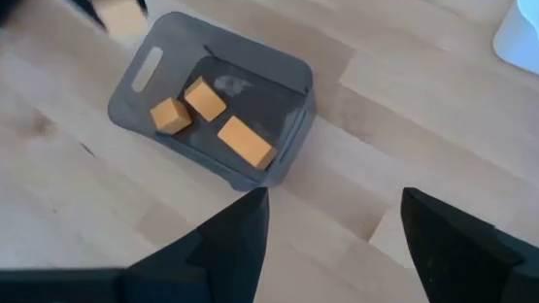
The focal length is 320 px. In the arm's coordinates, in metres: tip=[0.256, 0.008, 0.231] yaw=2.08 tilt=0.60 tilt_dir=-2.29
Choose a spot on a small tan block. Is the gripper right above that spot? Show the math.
Small tan block: at (238, 136)
Where the gripper would land: (369, 208)
Gap right in the picture ≈ -0.137 m
Gap up in the picture ≈ 0.078 m
Picture right, in the arm's axes = (cos(yaw), sin(yaw)) = (cos(2.08), sin(2.08)) = (-0.487, 0.873)
Picture up, in the arm's axes = (-sin(yaw), cos(yaw)) = (-0.873, -0.487)
Move = gap right · picture right + gap up · picture up = -0.137 · (-0.487, 0.873) + 0.078 · (-0.873, -0.487) = (-0.001, -0.158) m
New position = tip + move = (0.256, 0.008) + (-0.001, -0.158) = (0.255, -0.150) m
Length of the move = √((-0.001)² + (-0.158)²) = 0.158 m
Lined up (within 0.02 m)? 0.158 ≥ 0.02, so no
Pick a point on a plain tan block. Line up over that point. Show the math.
Plain tan block: at (169, 113)
Where the gripper would land: (369, 208)
Gap right in the picture ≈ -0.228 m
Gap up in the picture ≈ 0.111 m
Picture right, in the arm's axes = (cos(yaw), sin(yaw)) = (cos(2.08), sin(2.08)) = (-0.487, 0.873)
Picture up, in the arm's axes = (-sin(yaw), cos(yaw)) = (-0.873, -0.487)
Move = gap right · picture right + gap up · picture up = -0.228 · (-0.487, 0.873) + 0.111 · (-0.873, -0.487) = (0.014, -0.253) m
New position = tip + move = (0.256, 0.008) + (0.014, -0.253) = (0.270, -0.245) m
Length of the move = √(0.014² + (-0.253)²) = 0.253 m
Already lined up (within 0.02 m)? 0.253 ≥ 0.02, so no
